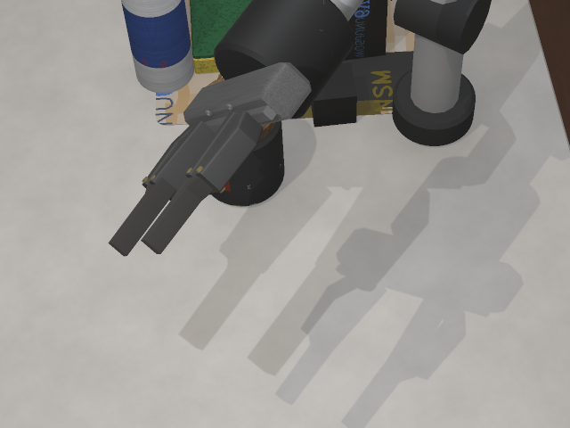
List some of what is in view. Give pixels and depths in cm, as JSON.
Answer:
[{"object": "cube", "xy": [337, 99], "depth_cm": 129.8}]

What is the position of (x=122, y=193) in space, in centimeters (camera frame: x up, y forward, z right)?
(2.0, 129.7, -15.7)

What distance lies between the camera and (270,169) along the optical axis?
124.6 cm

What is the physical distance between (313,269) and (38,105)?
0.340 m

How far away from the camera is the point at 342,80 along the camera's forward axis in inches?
51.49

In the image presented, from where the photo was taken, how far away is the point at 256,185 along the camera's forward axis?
1251 mm

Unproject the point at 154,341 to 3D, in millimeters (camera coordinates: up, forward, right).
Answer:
(-114, 1207, -117)

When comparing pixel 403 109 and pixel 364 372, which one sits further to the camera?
pixel 403 109

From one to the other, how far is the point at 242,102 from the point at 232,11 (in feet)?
1.791

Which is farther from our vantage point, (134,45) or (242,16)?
(134,45)

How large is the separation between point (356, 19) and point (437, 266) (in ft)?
0.868

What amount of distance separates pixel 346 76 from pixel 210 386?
0.338 meters

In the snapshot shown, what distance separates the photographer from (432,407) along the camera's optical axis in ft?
3.815

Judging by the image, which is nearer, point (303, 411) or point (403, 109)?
point (303, 411)

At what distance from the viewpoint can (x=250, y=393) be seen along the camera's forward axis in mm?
1176

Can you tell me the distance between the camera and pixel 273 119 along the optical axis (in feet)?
2.757

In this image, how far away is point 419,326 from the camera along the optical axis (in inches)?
47.48

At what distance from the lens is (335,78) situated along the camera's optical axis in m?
1.310
